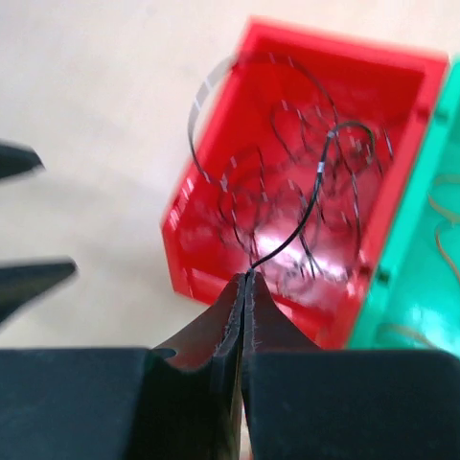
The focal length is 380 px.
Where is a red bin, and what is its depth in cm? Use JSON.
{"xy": [384, 86], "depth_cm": 22.5}
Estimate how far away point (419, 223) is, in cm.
25.8
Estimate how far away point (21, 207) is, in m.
0.34
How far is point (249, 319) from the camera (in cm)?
9.6
